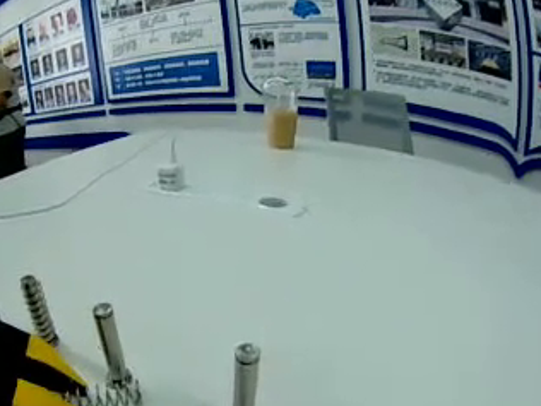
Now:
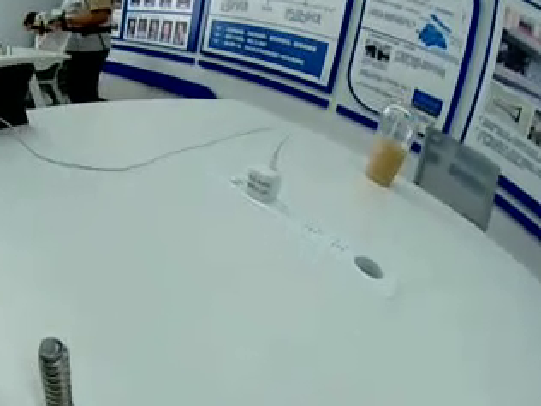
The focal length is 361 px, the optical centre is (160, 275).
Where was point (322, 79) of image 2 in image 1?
[223, 86]
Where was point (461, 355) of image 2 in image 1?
[377, 232]
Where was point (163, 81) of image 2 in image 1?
[83, 139]
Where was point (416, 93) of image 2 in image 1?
[309, 64]
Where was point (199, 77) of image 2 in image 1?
[114, 125]
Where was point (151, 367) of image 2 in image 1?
[108, 303]
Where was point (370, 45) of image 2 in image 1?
[254, 38]
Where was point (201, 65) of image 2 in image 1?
[112, 114]
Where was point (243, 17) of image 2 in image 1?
[136, 56]
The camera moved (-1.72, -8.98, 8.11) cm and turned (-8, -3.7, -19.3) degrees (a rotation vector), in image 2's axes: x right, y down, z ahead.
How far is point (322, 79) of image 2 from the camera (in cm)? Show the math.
Match in image 1: (223, 86)
Lens distortion: too large to triangulate
Depth by eye ≈ 182.5 cm
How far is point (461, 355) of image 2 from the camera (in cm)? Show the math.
Match in image 1: (377, 232)
Lens distortion: too large to triangulate
Depth by eye ≈ 26.8 cm
